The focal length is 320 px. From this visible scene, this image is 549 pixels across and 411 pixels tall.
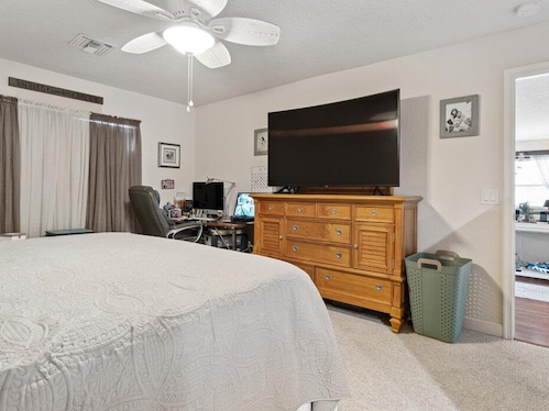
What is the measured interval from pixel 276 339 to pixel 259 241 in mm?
2316

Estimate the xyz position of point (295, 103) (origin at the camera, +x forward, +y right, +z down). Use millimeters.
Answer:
(3791, 250, -1226)

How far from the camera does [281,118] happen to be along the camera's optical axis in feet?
11.6

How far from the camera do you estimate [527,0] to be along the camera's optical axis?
6.87 ft

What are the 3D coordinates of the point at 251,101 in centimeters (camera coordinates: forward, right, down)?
(424, -31, -140)

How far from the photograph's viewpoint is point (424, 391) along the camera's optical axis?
1.84 metres

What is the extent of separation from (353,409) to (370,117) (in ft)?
7.52

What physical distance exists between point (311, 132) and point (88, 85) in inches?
109

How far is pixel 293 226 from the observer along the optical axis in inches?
128

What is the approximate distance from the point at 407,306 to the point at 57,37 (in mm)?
3822

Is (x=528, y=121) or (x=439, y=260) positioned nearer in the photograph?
(x=439, y=260)

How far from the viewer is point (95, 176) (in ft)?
12.6

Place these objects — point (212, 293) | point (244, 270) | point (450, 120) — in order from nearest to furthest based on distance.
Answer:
point (212, 293)
point (244, 270)
point (450, 120)

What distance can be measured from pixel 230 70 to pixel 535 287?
4.50 meters

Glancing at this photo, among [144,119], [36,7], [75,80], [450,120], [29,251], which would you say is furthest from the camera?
[144,119]

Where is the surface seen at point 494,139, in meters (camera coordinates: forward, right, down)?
(2.59, 1.79, -0.55)

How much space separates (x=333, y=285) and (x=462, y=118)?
1.86 metres

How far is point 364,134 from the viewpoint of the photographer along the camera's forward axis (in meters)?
2.95

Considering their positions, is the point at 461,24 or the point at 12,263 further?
the point at 461,24

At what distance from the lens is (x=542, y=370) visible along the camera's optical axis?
2078 millimetres

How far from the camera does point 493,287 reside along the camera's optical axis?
8.66 ft

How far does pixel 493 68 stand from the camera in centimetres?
258

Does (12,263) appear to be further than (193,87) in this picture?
No
